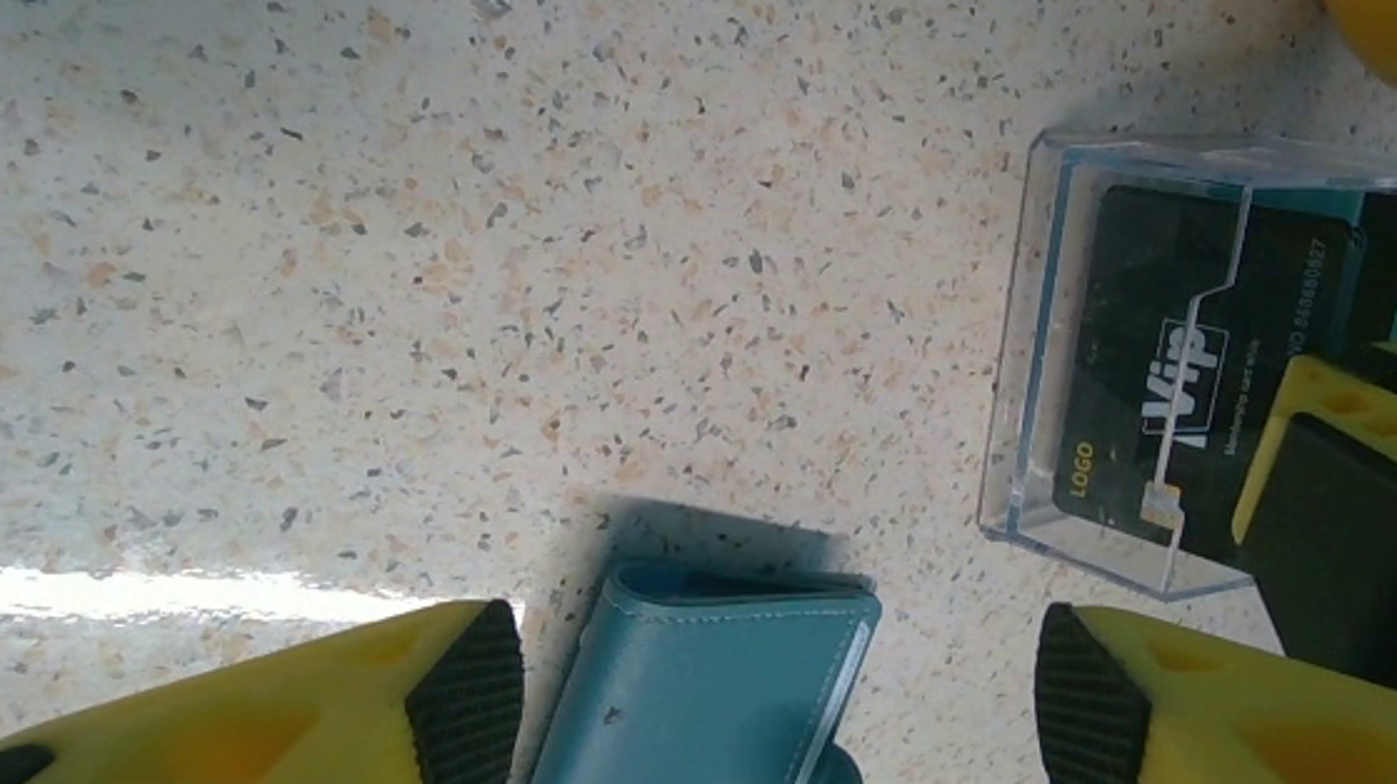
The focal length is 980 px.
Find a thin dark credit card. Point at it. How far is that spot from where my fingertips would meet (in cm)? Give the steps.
Where the fingertips would meet: at (777, 652), depth ≈ 9.3 cm
Thin dark credit card: at (1160, 245), depth ≈ 23.0 cm
Ahead = object depth − fingertip depth = 23.0 − 9.3 = 13.7 cm
Right of the fingertips ≈ 9.3 cm
Down from the fingertips ≈ -4.6 cm
Straight-line distance = √(ahead² + right² + down²) = √(13.7² + 9.3² + (-4.6)²) = 17.2 cm
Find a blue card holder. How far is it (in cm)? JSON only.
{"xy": [691, 752], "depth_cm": 20.4}
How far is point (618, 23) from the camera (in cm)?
17.0
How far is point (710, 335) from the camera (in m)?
0.20
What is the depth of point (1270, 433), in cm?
18.8
